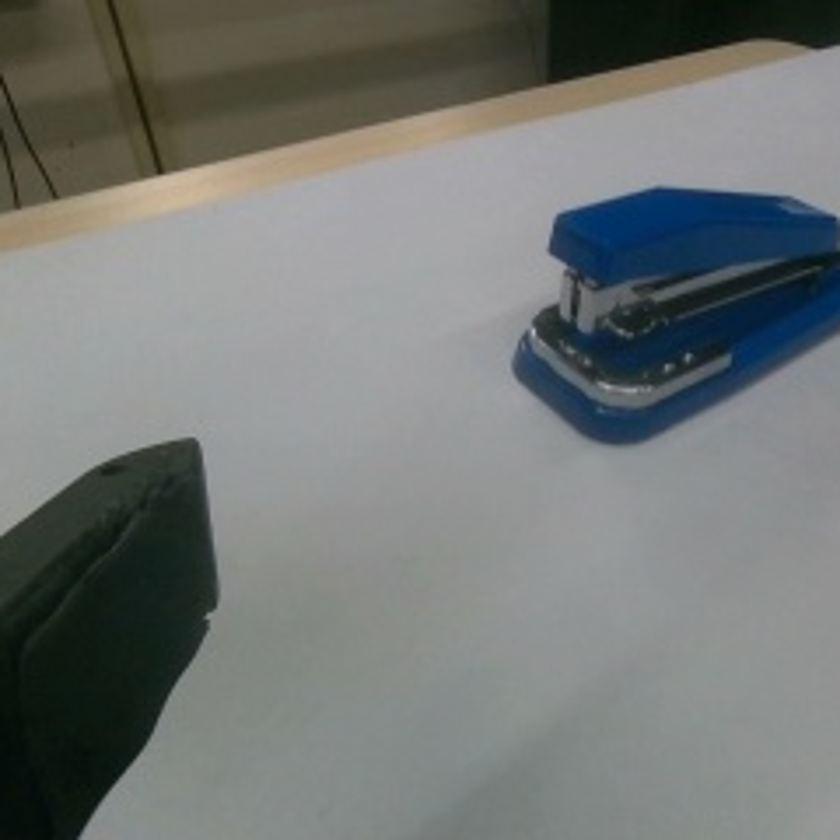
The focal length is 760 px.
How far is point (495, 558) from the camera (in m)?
0.195
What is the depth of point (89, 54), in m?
1.220
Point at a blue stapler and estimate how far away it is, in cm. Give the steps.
Pixel: (712, 281)
Edges: (520, 373), (814, 210)
Apparent size = √((814 − 520)² + (373 − 210)²) = 336 px
Physical size ≈ 11.1 cm
Depth = focal length × physical size / apparent size = 760 × 11.1 / 336 = 25.1 cm
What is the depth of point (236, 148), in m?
1.445
